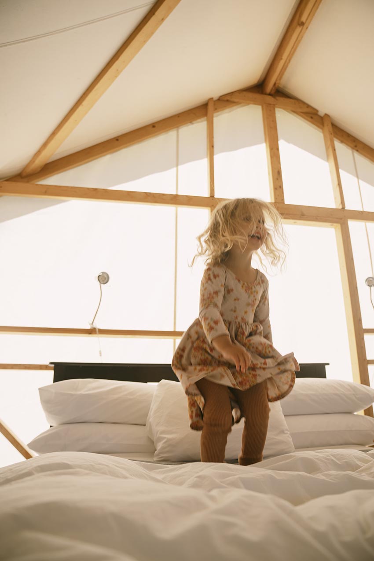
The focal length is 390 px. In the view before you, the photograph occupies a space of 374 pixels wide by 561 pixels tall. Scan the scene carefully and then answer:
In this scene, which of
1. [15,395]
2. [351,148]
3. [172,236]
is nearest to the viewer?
[15,395]

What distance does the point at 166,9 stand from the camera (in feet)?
8.36

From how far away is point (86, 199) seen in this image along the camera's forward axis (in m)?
3.49

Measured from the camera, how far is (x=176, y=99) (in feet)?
12.1

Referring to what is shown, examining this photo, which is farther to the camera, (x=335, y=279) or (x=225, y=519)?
(x=335, y=279)

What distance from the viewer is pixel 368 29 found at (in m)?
3.08

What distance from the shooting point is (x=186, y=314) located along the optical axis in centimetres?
336

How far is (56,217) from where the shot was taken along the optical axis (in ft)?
11.3

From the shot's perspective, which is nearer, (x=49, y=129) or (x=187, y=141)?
(x=49, y=129)

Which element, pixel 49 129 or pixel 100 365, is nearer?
pixel 100 365

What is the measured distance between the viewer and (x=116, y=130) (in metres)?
3.67

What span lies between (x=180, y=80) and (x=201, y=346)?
2884 mm

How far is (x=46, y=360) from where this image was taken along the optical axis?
3086 mm

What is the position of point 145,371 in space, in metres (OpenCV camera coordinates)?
(-0.25, 0.56, 2.39)

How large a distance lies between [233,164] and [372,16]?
1.58m

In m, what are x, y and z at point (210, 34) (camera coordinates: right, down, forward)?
(0.19, -1.99, 3.13)

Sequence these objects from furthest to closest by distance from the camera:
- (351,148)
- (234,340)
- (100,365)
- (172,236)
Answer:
(351,148)
(172,236)
(100,365)
(234,340)

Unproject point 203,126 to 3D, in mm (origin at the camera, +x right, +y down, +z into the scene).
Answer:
(166, -1595, 4012)

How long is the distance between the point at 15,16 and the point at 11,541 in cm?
239

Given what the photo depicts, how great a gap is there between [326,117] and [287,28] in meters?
1.06

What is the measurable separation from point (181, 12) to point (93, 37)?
731mm

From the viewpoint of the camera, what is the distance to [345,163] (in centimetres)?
418

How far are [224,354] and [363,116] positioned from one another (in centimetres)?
369
